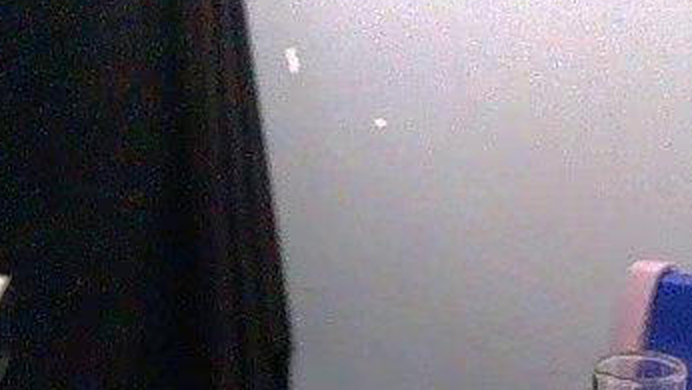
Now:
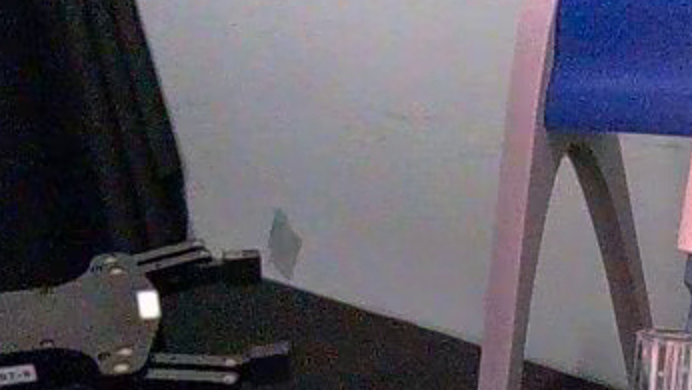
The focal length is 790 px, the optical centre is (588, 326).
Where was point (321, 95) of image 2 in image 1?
[427, 300]
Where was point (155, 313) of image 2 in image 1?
out of view
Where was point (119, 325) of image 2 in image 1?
out of view
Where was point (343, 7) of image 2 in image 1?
[456, 229]
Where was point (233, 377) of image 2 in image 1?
out of view
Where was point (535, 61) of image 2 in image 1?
[631, 338]
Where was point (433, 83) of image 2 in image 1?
[531, 305]
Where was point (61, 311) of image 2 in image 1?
out of view
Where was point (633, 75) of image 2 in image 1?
out of view
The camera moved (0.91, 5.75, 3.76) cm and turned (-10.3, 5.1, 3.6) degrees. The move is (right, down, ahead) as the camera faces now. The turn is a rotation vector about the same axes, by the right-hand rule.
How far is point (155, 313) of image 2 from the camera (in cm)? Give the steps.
Match in image 1: out of view, so can't triangulate
Estimated depth ~ 35.5 cm
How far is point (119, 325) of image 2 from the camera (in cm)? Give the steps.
Match in image 1: out of view, so can't triangulate
Estimated depth ~ 34.6 cm
